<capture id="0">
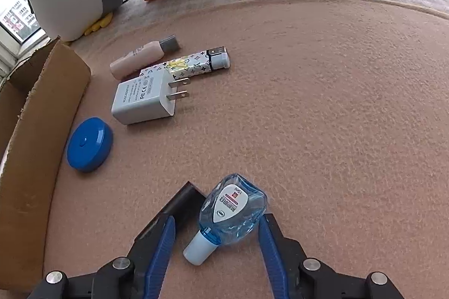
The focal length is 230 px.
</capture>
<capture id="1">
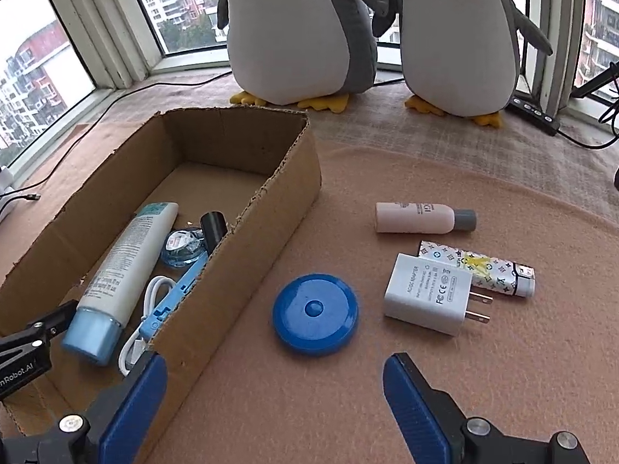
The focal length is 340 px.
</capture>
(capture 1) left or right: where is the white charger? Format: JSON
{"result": "right"}
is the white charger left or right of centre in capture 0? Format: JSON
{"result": "left"}
